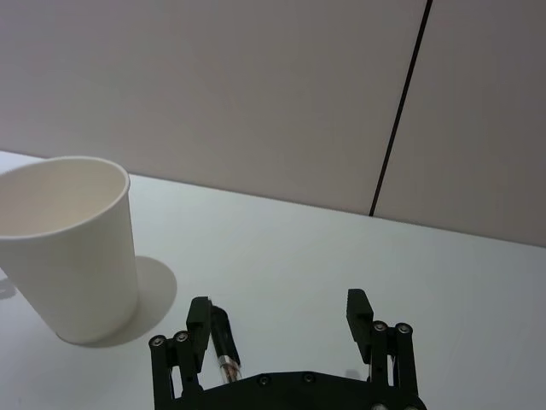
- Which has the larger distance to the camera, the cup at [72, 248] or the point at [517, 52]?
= point at [517, 52]
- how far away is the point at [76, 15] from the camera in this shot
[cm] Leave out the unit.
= 33.4
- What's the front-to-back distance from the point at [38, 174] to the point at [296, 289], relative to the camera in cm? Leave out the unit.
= 7.2
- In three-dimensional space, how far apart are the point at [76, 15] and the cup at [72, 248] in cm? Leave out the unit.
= 27.1
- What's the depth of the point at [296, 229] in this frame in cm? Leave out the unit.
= 36.6
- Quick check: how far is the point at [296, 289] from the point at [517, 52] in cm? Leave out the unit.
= 26.8
